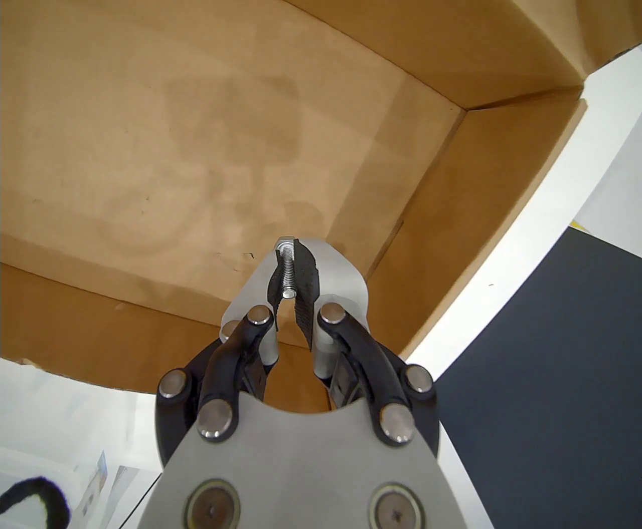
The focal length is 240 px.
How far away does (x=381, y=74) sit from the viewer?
12.3 centimetres

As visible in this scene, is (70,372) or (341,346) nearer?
(341,346)

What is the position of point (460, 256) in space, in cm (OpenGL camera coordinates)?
(7.2, 0.0, -10.8)

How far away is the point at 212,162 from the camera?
138mm

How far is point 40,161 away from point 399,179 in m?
0.212

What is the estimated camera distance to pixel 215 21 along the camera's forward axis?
0.109 metres

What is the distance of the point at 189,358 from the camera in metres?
0.156

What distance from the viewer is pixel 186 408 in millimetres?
64

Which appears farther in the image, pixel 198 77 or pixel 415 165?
pixel 415 165

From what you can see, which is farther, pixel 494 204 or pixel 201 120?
pixel 201 120

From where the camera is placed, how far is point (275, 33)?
11.2cm

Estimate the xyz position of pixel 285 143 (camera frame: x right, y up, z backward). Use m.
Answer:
(-0.012, 0.064, -0.135)

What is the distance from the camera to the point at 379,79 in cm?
12.4

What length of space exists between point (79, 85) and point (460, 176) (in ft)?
0.667

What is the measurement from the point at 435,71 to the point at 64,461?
0.557 m

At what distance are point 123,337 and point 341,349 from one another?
145 mm

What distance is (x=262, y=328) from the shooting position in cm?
8.3

